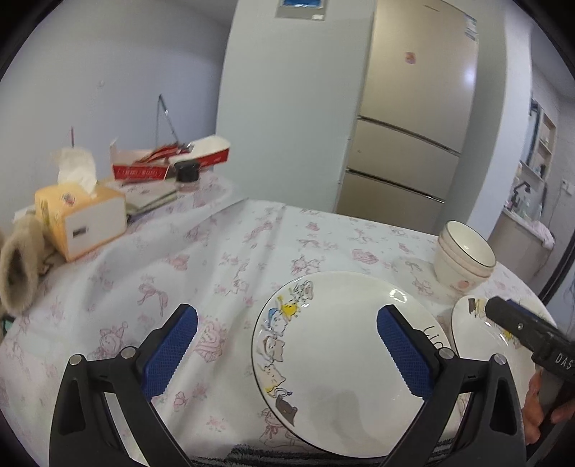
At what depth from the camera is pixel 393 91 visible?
668 millimetres

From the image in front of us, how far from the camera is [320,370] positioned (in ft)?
0.572

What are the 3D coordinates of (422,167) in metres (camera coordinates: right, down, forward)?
(0.595, -0.331, 0.801)

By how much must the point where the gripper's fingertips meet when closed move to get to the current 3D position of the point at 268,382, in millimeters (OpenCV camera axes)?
(-14, 68, 7)

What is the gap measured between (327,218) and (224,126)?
1.336m

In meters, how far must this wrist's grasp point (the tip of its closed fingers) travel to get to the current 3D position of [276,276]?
0.142

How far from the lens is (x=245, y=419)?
126 millimetres

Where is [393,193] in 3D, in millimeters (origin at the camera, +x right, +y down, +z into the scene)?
(478, -220, 899)

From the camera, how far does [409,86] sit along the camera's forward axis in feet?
2.076

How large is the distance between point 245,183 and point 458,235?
58.56 inches

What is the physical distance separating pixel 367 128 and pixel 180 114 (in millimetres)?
2633

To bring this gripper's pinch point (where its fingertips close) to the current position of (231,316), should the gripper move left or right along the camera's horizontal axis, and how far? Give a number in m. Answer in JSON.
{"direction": "left", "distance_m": 0.051}

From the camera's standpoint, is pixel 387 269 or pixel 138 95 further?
pixel 138 95

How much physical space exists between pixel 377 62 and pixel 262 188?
45.96 inches

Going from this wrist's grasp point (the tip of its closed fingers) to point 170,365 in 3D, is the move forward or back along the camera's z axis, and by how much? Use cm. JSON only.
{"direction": "back", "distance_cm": 5.7}

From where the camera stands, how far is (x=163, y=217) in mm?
243

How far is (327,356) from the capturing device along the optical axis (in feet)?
0.618

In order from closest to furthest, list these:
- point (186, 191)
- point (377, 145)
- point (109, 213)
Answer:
point (109, 213)
point (186, 191)
point (377, 145)

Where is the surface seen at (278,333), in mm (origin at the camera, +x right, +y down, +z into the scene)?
(-8, 83, 187)

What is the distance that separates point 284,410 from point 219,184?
0.353 m

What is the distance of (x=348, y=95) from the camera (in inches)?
43.98

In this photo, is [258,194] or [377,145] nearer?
[377,145]

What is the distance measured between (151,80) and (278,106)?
1764 millimetres

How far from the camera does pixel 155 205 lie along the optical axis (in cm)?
27.3

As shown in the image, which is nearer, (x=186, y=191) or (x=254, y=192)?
(x=186, y=191)

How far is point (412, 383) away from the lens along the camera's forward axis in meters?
0.067

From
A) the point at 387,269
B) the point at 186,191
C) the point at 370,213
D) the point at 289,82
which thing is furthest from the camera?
the point at 289,82
